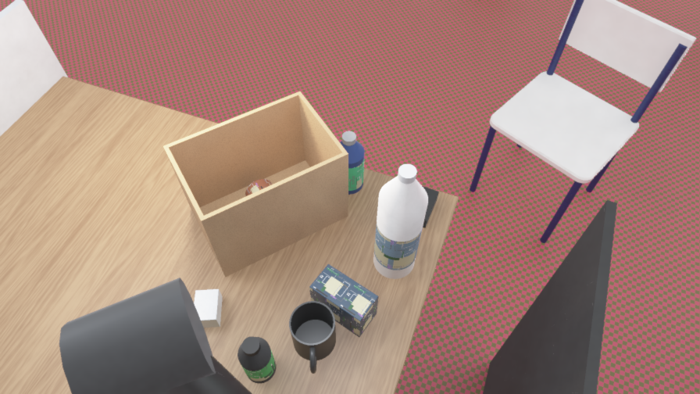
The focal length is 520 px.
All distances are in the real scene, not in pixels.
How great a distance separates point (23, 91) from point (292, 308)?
3.044 ft

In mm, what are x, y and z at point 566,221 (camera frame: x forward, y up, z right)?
(2279, -109, 955)

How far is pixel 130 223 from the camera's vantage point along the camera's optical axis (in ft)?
3.804

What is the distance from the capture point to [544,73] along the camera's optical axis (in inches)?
84.94

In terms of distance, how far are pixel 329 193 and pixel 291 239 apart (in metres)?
0.141

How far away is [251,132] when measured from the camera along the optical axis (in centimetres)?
109.3

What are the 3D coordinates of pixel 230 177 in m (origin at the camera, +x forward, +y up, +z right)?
(1.160, 0.045, -0.270)

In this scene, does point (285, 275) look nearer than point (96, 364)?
No

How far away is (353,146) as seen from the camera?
1.103m

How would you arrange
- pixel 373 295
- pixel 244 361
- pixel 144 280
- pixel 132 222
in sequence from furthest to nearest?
pixel 132 222
pixel 144 280
pixel 373 295
pixel 244 361

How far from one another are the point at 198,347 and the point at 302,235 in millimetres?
652

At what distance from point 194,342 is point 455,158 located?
7.009 feet

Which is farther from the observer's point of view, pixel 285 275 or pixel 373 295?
pixel 285 275

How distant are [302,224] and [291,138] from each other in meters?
0.211

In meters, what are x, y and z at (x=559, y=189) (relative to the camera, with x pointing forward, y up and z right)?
(2.380, 0.034, 0.968)

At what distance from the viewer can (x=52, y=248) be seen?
1.122 meters

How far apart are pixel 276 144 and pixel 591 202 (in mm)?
1731

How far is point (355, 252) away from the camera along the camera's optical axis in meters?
1.118

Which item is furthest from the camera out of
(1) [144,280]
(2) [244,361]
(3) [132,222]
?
(3) [132,222]

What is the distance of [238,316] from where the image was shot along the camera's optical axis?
1033mm

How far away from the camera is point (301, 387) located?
955 millimetres

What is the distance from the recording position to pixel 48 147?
128.7cm

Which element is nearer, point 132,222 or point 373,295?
point 373,295
